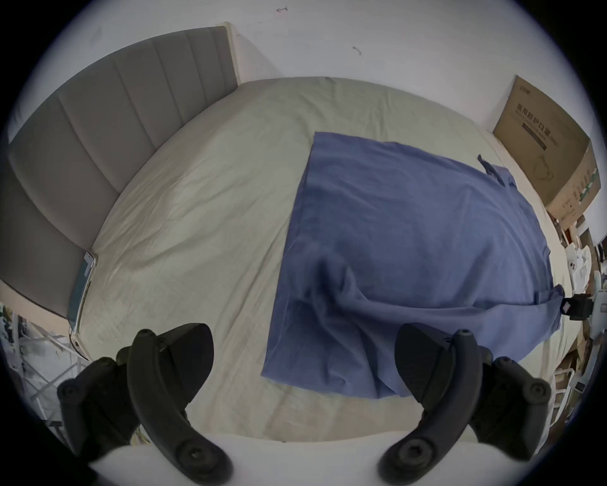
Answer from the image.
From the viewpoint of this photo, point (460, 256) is 18 centimetres away.
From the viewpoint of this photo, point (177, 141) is 35 centimetres away.
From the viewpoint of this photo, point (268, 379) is 13 centimetres away.
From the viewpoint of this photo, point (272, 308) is 16 centimetres away.
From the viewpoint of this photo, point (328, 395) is 12 centimetres away.
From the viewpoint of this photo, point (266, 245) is 19 centimetres away.
